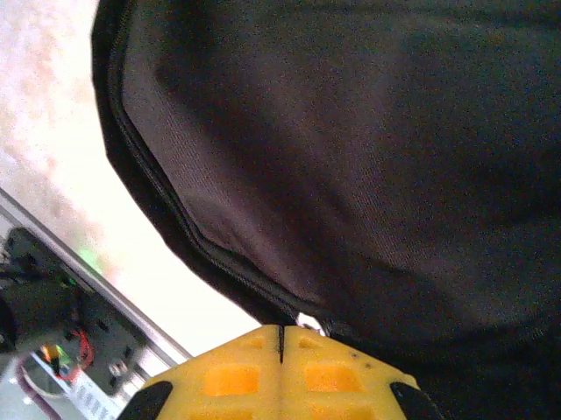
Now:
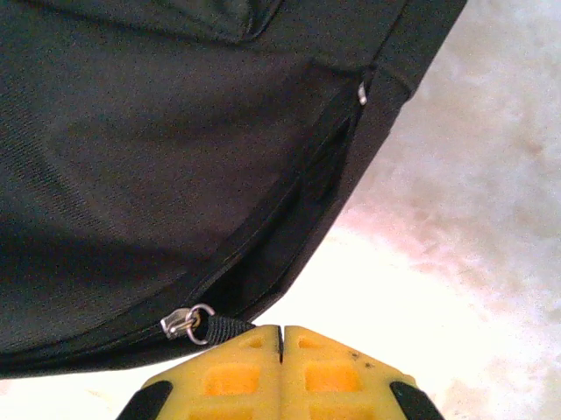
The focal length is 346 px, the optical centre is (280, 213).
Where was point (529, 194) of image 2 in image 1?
out of view
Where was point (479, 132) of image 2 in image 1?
out of view
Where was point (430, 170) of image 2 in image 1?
out of view
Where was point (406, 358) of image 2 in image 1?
out of view
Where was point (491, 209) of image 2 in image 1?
out of view
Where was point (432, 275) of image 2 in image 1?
out of view
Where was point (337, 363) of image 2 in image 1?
on the gripper
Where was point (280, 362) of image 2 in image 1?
on the gripper
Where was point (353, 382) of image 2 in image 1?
on the gripper
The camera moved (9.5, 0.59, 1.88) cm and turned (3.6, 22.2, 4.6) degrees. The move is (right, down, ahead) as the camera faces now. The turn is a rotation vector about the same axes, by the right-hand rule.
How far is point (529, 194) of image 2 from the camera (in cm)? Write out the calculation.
Same point in image 1: out of view, so can't triangulate
Depth ~ 23.1 cm
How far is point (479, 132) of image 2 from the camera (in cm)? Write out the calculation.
Same point in image 1: out of view, so can't triangulate
Depth ~ 23.1 cm
